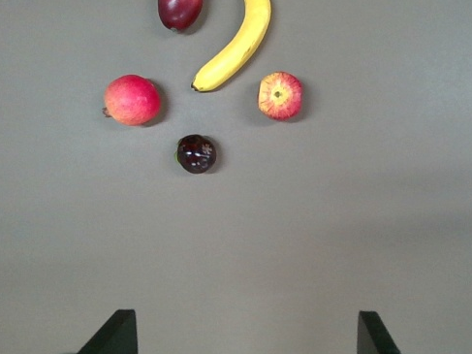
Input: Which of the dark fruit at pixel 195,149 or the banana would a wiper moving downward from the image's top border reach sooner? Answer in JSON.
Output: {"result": "the banana"}
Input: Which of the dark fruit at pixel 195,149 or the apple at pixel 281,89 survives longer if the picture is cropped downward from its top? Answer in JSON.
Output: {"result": "the dark fruit"}
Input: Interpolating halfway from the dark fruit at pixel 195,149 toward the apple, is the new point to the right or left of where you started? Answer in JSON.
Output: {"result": "right"}
